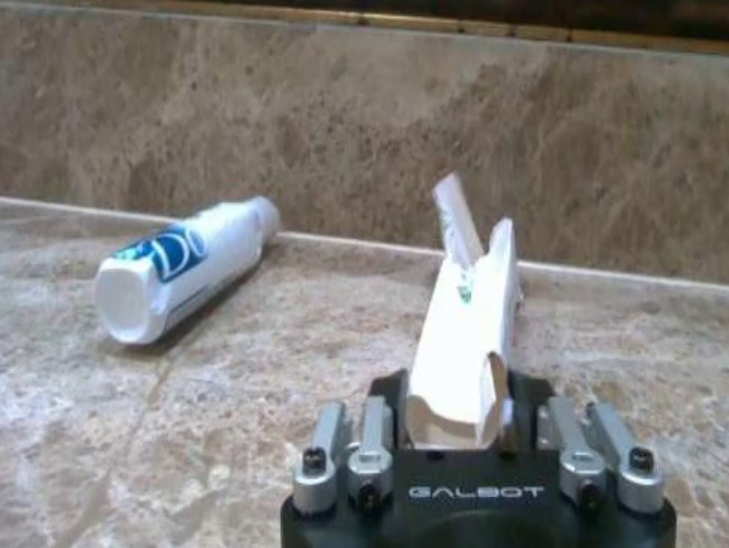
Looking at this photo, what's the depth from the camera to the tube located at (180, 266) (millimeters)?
253 millimeters

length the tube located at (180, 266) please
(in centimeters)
12.6 centimeters

